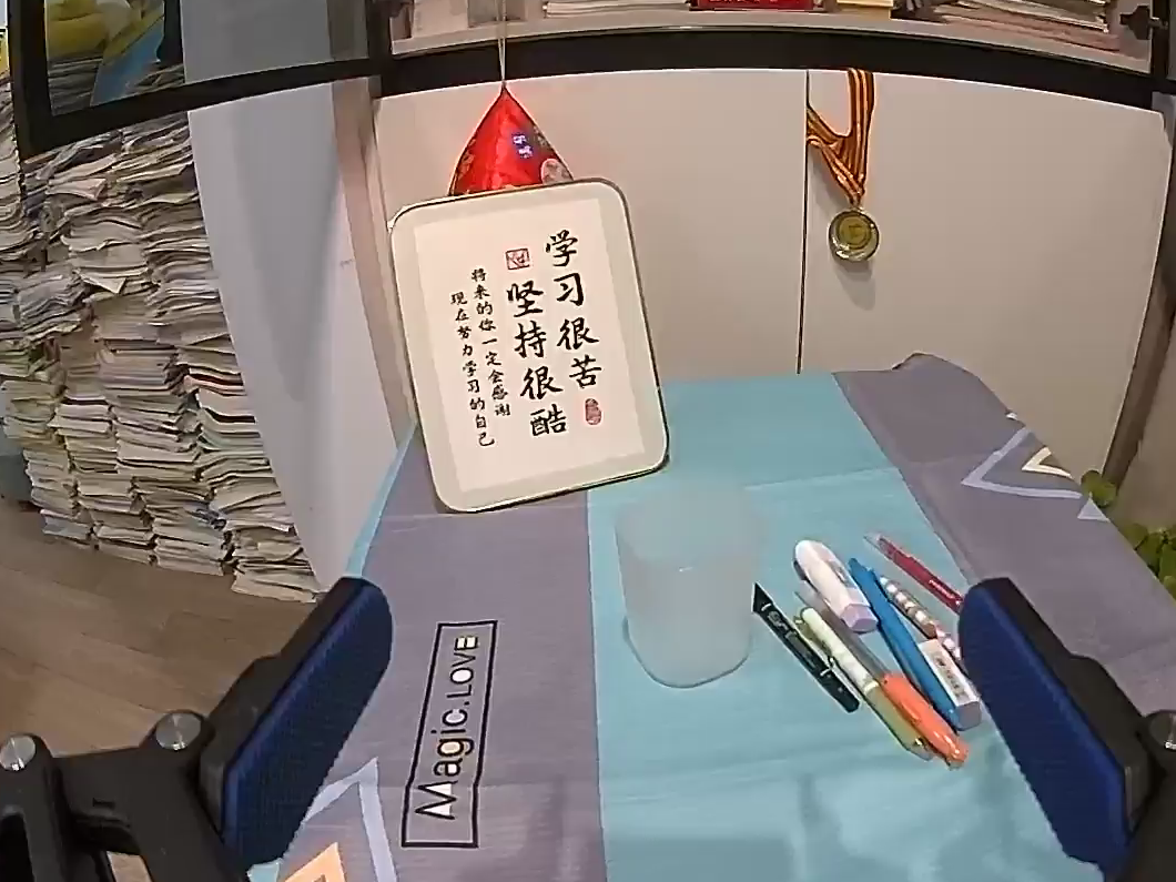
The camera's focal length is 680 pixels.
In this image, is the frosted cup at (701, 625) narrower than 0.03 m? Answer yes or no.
no
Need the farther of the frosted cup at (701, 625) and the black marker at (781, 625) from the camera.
the black marker
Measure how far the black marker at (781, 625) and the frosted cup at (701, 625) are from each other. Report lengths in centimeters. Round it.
8 cm
